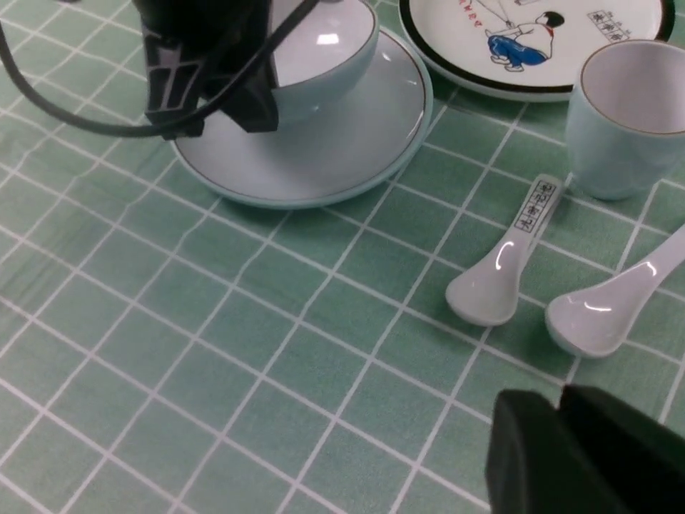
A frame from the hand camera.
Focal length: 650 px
**Along the viewing direction, how far away is the spot at (371, 462)? Use m.**
0.338 metres

**Along the viewing direction, how far away is the spot at (158, 313)? Use m.**
0.389 metres

**Along the viewing direction, how far away is the spot at (631, 323)? Use m.**
0.360 metres

**Along the viewing direction, how far away is the spot at (89, 278)? Use m.**
0.405 metres

